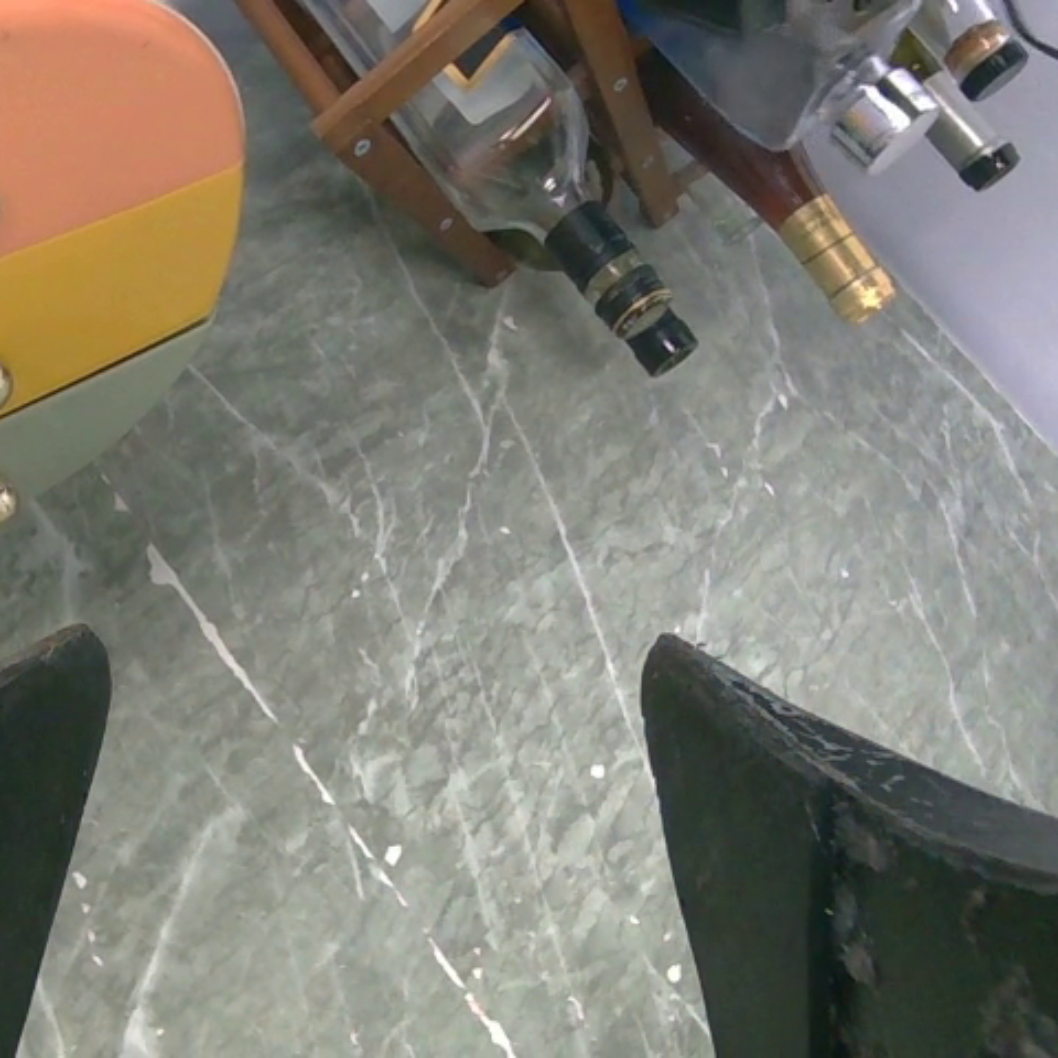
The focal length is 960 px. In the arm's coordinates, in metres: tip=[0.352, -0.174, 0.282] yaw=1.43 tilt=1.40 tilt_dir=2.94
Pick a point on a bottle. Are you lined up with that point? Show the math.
Bottle: pixel (492, 122)
Going straight down, the gripper lands at: (177, 891)
Gap right in the image ≈ 0.074 m
Gap up in the image ≈ 0.280 m
Image right, in the arm's axes = (cos(yaw), sin(yaw)) = (cos(1.43), sin(1.43)) = (0.140, 0.990)
Image up, in the arm's axes = (-sin(yaw), cos(yaw)) = (-0.990, 0.140)
Move = gap right × image right + gap up × image up = 0.074 × (0.140, 0.990) + 0.280 × (-0.990, 0.140) = (-0.267, 0.112) m
Target = tip + move = (0.352, -0.174) + (-0.267, 0.112) = (0.085, -0.062) m
Distance to move = √((-0.267)² + 0.112²) = 0.290 m
Lined up (within 0.02 m)? 0.290 ≥ 0.02, so no
